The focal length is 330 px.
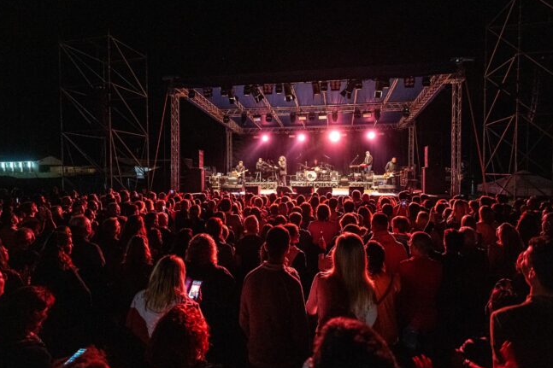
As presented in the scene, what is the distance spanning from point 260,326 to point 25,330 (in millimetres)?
1336

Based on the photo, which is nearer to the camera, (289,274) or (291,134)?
(289,274)

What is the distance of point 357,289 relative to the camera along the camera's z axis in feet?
7.46

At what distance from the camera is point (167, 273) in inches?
89.9

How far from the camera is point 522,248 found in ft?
12.3

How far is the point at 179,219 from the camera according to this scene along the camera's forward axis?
18.8 feet

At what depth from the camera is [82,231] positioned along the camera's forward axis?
3845 mm

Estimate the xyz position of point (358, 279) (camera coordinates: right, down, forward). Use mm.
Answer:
(562, 656, 2276)

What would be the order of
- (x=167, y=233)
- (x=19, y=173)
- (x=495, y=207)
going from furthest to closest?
1. (x=19, y=173)
2. (x=495, y=207)
3. (x=167, y=233)

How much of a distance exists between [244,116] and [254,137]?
6.11 metres

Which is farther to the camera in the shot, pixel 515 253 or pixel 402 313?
pixel 515 253

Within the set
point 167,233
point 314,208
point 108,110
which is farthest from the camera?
point 108,110

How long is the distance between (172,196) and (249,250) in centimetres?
652

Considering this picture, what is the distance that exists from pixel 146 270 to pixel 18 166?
3898 centimetres

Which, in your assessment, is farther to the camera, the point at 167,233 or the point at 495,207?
the point at 495,207

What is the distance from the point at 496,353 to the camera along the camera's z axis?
1.77 metres

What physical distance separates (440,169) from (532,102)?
151 inches

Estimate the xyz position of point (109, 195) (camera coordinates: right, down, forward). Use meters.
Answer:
(-4.29, 0.29, 8.62)

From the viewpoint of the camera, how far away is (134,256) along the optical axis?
2.98m

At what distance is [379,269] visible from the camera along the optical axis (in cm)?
259

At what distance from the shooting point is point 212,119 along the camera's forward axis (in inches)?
906

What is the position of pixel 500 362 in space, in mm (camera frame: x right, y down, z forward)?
(1192, 951, 1757)

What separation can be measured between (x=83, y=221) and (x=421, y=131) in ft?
68.2
